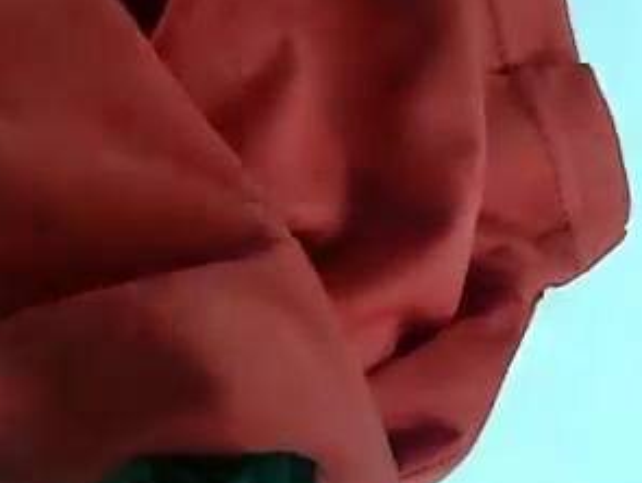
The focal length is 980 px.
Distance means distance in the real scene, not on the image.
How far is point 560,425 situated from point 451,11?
0.102 metres

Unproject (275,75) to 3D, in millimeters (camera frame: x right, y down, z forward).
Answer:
(-9, -32, 191)

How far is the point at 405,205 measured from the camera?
0.187 m

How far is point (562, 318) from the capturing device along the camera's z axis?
0.751ft

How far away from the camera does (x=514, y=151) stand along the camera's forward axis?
7.87 inches

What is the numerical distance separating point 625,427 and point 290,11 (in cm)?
12.7

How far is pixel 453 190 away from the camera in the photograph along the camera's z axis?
18.6cm

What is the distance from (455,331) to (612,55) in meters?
0.083

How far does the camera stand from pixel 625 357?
9.18 inches

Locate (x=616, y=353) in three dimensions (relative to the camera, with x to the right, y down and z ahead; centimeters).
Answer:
(7.1, 2.7, 23.3)

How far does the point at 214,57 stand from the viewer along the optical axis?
18.8 centimetres

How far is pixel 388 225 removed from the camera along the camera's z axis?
0.187 meters

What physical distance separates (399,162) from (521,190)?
2.9 cm

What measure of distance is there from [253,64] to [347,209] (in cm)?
3.3

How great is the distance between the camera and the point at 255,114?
188mm

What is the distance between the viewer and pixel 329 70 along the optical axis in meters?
0.195

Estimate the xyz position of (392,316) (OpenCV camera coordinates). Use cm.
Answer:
(1.4, 1.4, 18.4)
